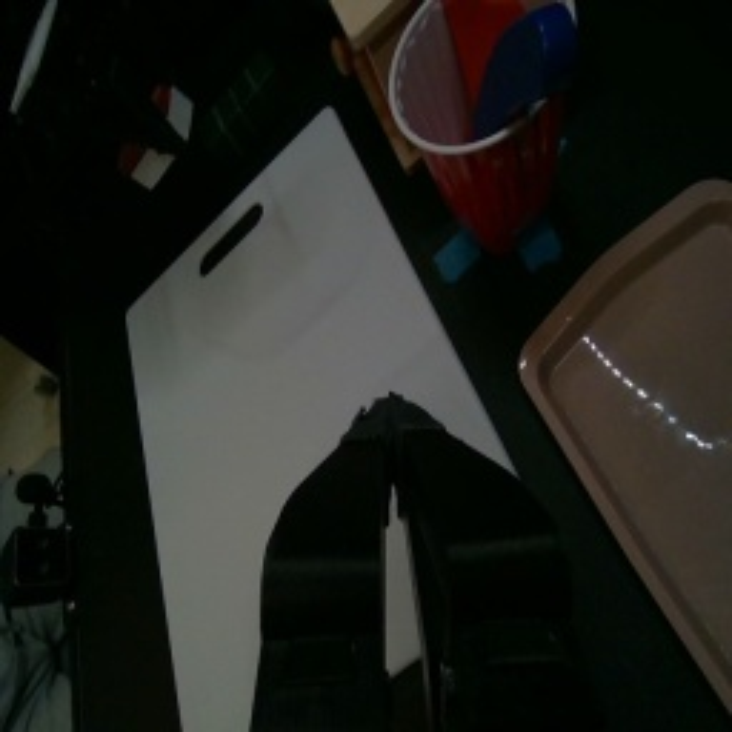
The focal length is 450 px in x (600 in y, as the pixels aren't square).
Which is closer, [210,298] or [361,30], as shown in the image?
[361,30]

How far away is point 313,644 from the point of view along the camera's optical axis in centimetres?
7.1

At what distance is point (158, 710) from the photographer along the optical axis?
1.075 feet

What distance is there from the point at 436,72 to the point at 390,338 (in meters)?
0.134

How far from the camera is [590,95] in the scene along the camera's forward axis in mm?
318

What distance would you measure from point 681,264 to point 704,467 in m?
0.090

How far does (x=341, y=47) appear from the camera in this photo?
34.7cm

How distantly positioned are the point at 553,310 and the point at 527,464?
0.235 feet

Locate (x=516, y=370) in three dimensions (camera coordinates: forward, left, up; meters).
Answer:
(0.286, -0.094, -0.003)

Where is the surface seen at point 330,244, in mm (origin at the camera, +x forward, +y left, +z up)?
(379, 32, 75)

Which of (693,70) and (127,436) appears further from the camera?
(127,436)

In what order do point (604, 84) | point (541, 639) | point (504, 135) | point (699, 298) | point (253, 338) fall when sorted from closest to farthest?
1. point (541, 639)
2. point (504, 135)
3. point (699, 298)
4. point (604, 84)
5. point (253, 338)

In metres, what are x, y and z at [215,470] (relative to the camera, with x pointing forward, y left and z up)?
(0.365, 0.124, -0.065)

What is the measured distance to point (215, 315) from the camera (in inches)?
16.38

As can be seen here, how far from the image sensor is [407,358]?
1.045ft

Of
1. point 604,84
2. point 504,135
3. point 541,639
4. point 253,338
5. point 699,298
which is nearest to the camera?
point 541,639

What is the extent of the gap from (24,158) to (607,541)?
895mm

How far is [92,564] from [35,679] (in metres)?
0.085

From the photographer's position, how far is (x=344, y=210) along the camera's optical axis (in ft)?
1.256

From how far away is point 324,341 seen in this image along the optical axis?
13.92 inches

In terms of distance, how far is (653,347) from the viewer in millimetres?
255

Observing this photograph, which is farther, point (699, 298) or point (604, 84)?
point (604, 84)

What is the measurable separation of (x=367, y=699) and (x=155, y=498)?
14.63 inches
